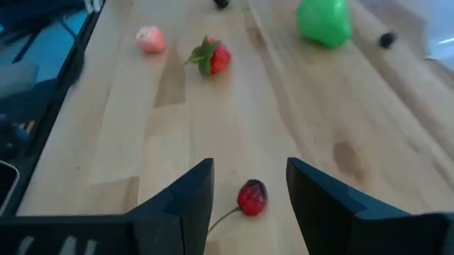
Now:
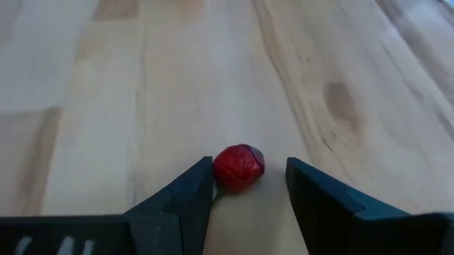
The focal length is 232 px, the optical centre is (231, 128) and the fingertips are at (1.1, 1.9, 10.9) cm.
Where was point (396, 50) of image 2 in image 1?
[396, 111]
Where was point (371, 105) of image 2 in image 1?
[373, 160]
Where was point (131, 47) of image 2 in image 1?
[183, 125]
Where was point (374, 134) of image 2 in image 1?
[376, 184]
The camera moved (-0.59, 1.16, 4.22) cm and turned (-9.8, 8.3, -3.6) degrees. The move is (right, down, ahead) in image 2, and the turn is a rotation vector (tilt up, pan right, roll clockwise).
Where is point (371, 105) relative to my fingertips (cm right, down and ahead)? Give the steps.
In image 1: (373, 160)
Lens distortion: small
With the camera's turn undone = (373, 160) rotated by (9.8, -8.3, 3.6) degrees = (328, 126)
Parallax in x = 328 - 371 = -43 px
Pixels from centre = 328 - 231 = 97 px
Depth = (focal length * move right - pixels from centre * move ahead) / parallax = (232 * (-0.59) - 97 * 4.22) / (-43) = (-136.88 - 409.34) / (-43) = -546.22 / (-43) = 12.7 cm
Right of the camera = (x - centre x) * depth / focal length = (371 - 231) * 12.7 / 232 = 7.7 cm
Down from the camera = (y - centre y) * depth / focal length = (105 - 128) * 12.7 / 232 = -1.3 cm
Offset = (right, down, depth) - fingertips = (7.7, -1.3, 12.7) - (1.1, 1.9, 10.9) = (6.6, -3.2, 1.8) cm
Between the fingers? no
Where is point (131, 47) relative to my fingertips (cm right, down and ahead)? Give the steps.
In image 1: (183, 125)
Lens distortion: small
With the camera's turn undone = (183, 125) rotated by (9.8, -8.3, 3.6) degrees = (147, 79)
Parallax in y = 79 - 47 = 32 px
Pixels from centre = 79 - 128 = -49 px
Depth = (focal length * move down - pixels from centre * move ahead) / parallax = (232 * 1.16 - (-49) * 4.22) / 32 = (269.12 - (-206.78)) / 32 = 475.9 / 32 = 14.9 cm
Right of the camera = (x - centre x) * depth / focal length = (131 - 231) * 14.9 / 232 = -6.4 cm
Down from the camera = (y - centre y) * depth / focal length = (47 - 128) * 14.9 / 232 = -5.2 cm
Offset = (right, down, depth) - fingertips = (-6.4, -5.2, 14.9) - (1.1, 1.9, 10.9) = (-7.5, -7.1, 4.0) cm
Between the fingers? no
